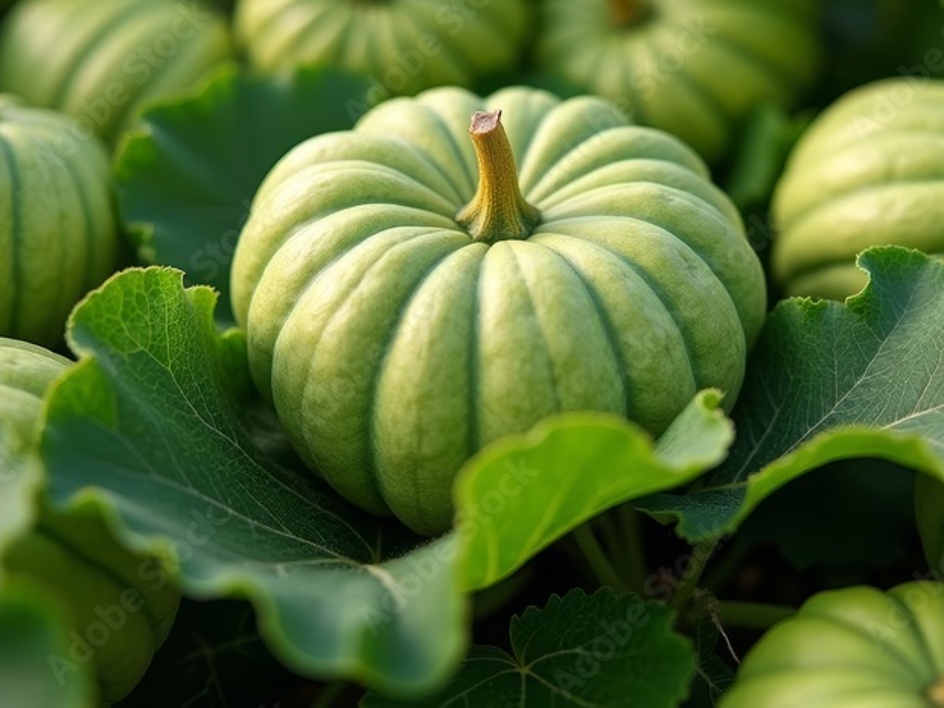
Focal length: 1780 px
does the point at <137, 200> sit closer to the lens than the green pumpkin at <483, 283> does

No

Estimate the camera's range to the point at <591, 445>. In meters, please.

0.496

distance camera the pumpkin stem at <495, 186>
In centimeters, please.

59.9

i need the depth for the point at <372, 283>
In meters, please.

0.574

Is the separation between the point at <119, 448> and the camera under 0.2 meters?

No

